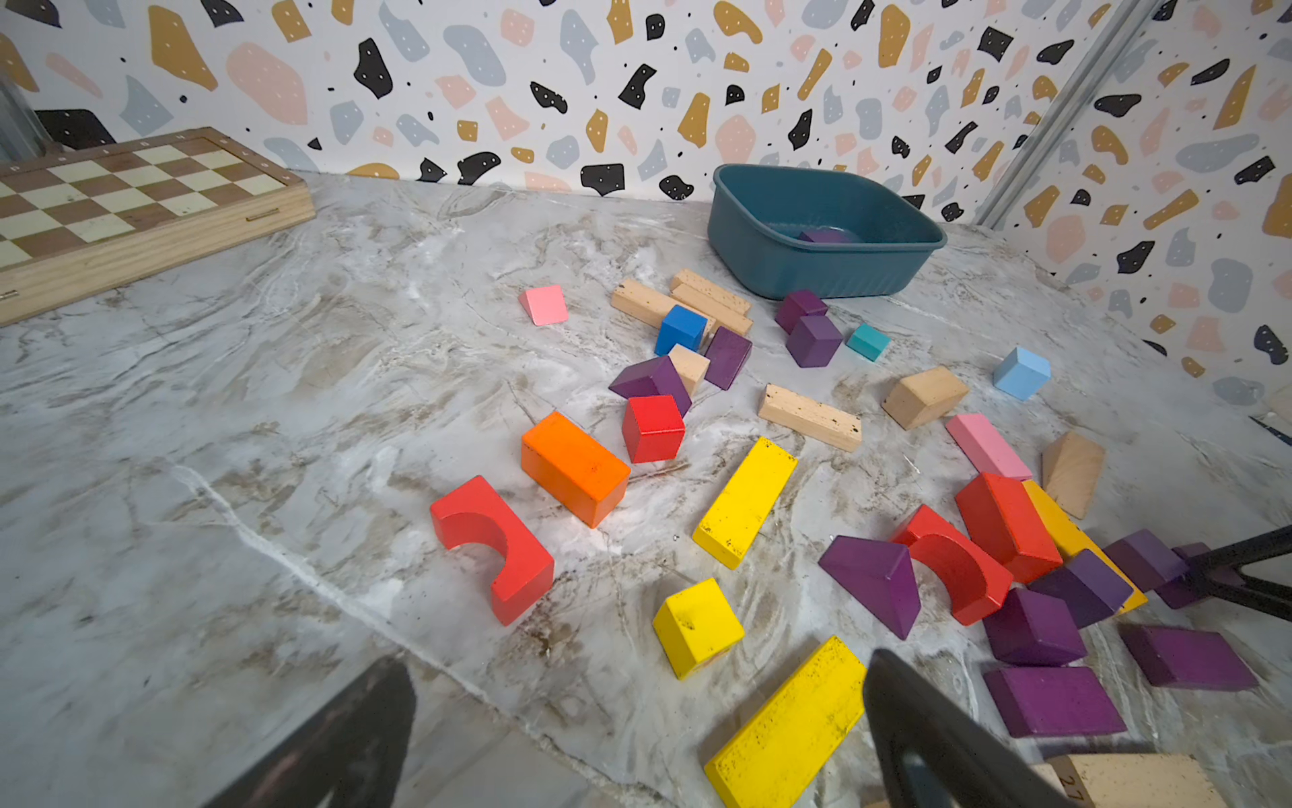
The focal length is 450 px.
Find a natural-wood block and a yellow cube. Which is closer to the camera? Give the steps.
Natural-wood block: at (926, 394), depth ≈ 35.0 cm
Yellow cube: at (697, 624), depth ≈ 19.9 cm
Depths: 19.9 < 35.0
Answer: yellow cube
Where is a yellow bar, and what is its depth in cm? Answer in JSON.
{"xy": [769, 761], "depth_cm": 18.3}
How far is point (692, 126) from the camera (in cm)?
55.6
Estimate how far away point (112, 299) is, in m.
0.281
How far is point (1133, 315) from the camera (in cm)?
62.5
